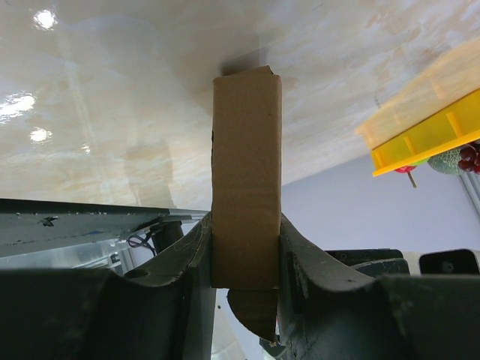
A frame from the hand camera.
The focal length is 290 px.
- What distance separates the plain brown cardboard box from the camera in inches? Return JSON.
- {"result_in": 4.5}
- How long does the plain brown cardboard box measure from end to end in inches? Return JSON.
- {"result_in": 3.4}
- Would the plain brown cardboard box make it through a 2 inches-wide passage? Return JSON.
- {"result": true}
